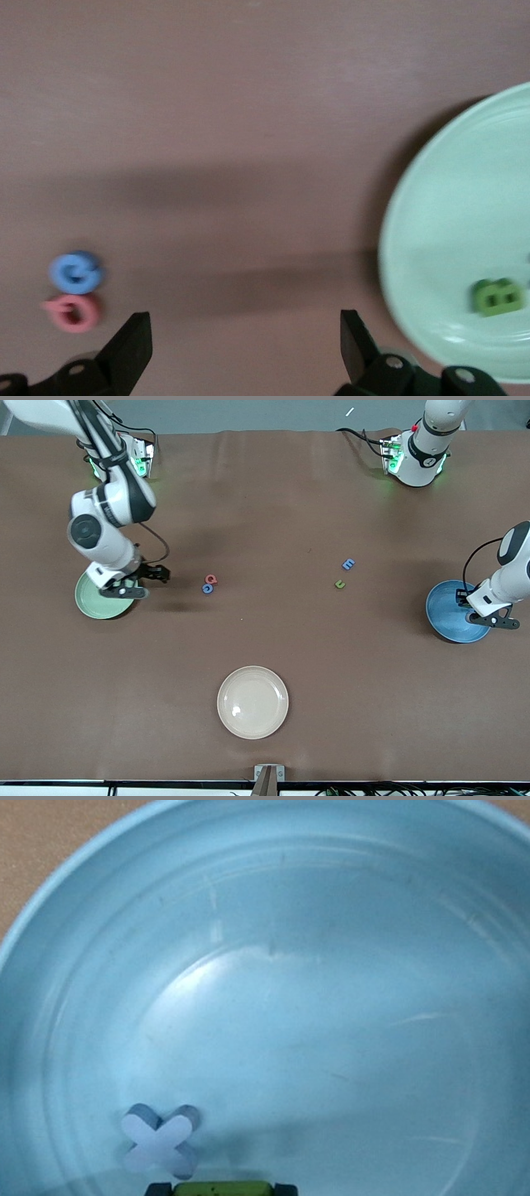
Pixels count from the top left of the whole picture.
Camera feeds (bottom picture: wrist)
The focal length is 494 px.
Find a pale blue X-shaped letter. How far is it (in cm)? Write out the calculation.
Location: (159, 1139)
Endpoints: (127, 1136), (190, 1143)
Apparent span = √((190 − 127)² + (1143 − 1136)²) = 63 px
Physical span ≈ 2.1 cm
Distance = focal length × physical span ÷ apparent span = 494 × 2.1 ÷ 63 = 16.5 cm
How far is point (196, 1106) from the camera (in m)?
0.165
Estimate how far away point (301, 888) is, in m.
0.142
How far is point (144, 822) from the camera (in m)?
0.120
